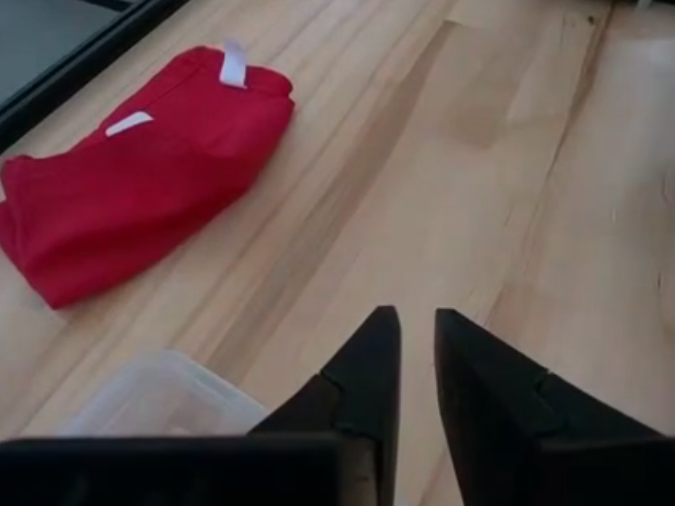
Between the spot at 656,45 and the spot at 536,205, the one closer to the camera is the spot at 536,205.
Of the spot at 622,15 and the spot at 629,362, the camera is farther from the spot at 622,15.
Relative to the camera, the spot at 493,357 sits at a depth of 8.0 centimetres.
The photo places the spot at 90,168 at a depth of 33.6 centimetres.
The Euclidean distance from the spot at 622,15 to the spot at 493,357 measures 54.0 centimetres.
From the viewpoint of this photo, the spot at 141,373 is 24.8 centimetres away.
A string stretched from the spot at 90,168 to the spot at 536,205 would measure 29.7 centimetres.
